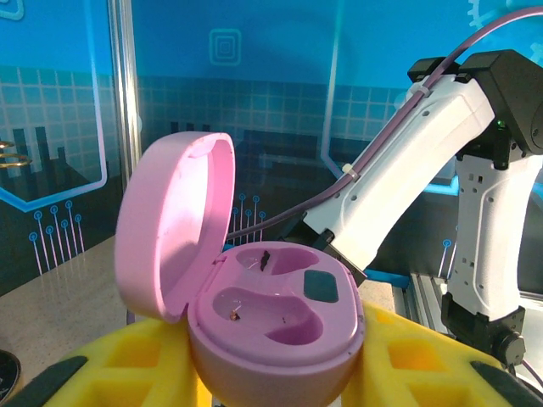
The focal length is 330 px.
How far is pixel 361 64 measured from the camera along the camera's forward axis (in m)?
0.67

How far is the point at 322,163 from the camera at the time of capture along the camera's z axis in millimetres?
754

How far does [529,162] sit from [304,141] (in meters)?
0.48

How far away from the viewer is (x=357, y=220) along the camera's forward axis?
0.28 meters

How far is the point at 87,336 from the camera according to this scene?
0.52 meters

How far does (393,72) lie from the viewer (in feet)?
2.17

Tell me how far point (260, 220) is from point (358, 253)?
1.848 ft

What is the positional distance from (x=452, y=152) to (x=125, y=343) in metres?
0.30

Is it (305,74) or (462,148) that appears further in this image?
(305,74)

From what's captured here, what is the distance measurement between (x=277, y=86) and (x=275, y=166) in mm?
180

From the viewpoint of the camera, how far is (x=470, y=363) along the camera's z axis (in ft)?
0.22

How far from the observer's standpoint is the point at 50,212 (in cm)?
67.9

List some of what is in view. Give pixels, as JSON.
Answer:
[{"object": "case", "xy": [276, 322]}]

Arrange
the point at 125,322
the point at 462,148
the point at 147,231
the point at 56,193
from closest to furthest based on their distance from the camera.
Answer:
the point at 147,231, the point at 462,148, the point at 125,322, the point at 56,193

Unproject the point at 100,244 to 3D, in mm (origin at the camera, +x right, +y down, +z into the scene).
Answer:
(-426, 104, 819)

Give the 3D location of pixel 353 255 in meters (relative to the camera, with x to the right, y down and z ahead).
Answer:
(0.070, 0.045, 0.282)

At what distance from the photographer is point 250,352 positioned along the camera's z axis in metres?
0.07

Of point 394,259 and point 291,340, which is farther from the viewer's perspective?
point 394,259
